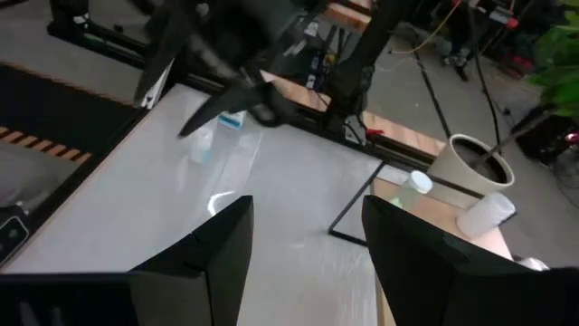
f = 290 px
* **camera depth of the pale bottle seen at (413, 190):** 32.8 centimeters
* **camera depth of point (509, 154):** 293.7 centimeters
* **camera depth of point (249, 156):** 56.3 centimeters
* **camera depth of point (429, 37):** 430.7 centimeters
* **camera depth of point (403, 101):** 287.8 centimeters
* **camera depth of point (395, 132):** 77.1 centimeters
